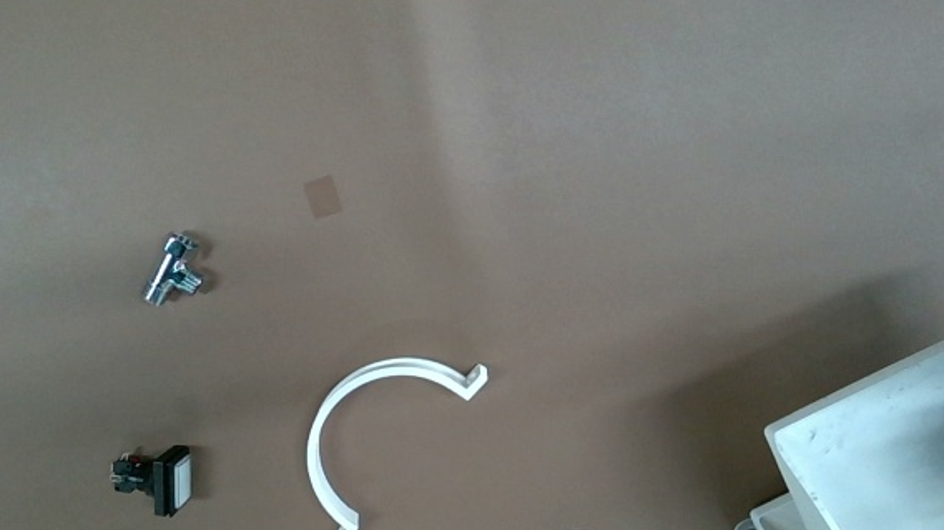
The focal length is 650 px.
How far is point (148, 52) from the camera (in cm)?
48.4
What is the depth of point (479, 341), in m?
0.540
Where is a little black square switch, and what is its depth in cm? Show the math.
Pixel: (158, 476)
Edges: (112, 480), (191, 480)
Span in pixels = 191 − 112 = 79 px
Real span ≈ 6.7 cm
Depth = focal length × real span ÷ span in pixels = 650 × 6.7 ÷ 79 = 55.1 cm
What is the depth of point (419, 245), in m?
0.521
